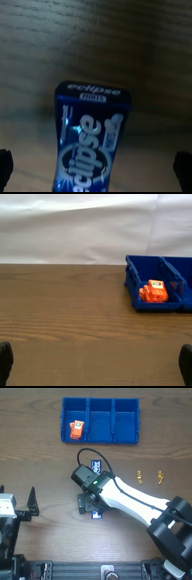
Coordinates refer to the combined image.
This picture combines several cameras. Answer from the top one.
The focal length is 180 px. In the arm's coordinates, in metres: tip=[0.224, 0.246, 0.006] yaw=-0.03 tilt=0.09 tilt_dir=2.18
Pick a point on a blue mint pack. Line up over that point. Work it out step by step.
Blue mint pack: at (89, 140)
Where the gripper would land: (95, 151)
Offset right in the image ~ -0.002 m
Offset up in the image ~ 0.011 m
Image right, in the arm's axes = (cos(yaw), sin(yaw)) = (cos(-0.03), sin(-0.03)) = (1.000, -0.030)
Image up, in the arm's axes = (-sin(yaw), cos(yaw)) = (0.030, 1.000)
Move = offset right * image right + offset up * image up = -0.002 * (1.000, -0.030) + 0.011 * (0.030, 1.000) = (-0.002, 0.011) m
Goal = tip + move = (0.224, 0.246) + (-0.002, 0.011) = (0.222, 0.257) m
Length of the move = sqrt((-0.002)**2 + 0.011**2) = 0.011 m
Lined up already (within 0.02 m)? 0.011 < 0.02, so yes
